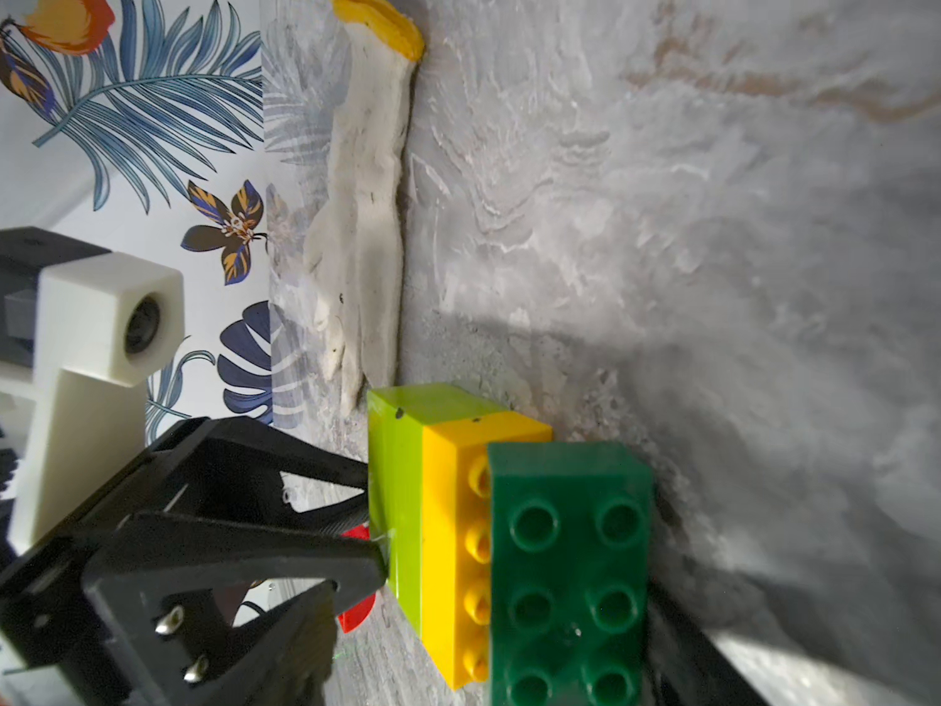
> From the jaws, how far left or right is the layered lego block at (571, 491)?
1.5 centimeters to the right
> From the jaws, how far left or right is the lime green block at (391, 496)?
3.2 centimeters to the left
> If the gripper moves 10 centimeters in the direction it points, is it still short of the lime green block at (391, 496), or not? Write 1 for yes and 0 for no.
0
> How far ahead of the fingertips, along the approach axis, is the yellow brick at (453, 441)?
1.6 centimeters
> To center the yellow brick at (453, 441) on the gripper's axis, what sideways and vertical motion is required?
0.9 centimeters to the left and 3.1 centimeters up
